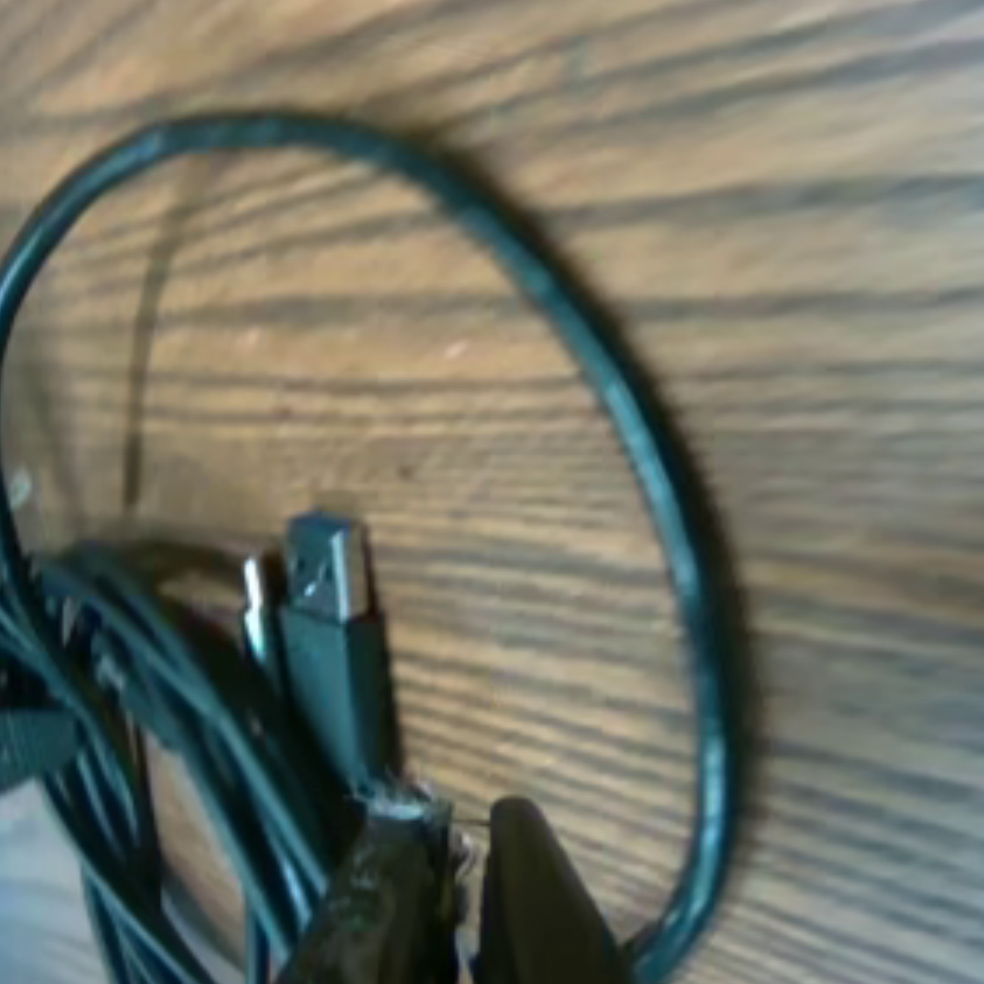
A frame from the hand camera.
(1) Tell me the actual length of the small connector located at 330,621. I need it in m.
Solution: roughly 0.040 meters
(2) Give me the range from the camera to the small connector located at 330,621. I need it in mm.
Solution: roughly 156 millimeters
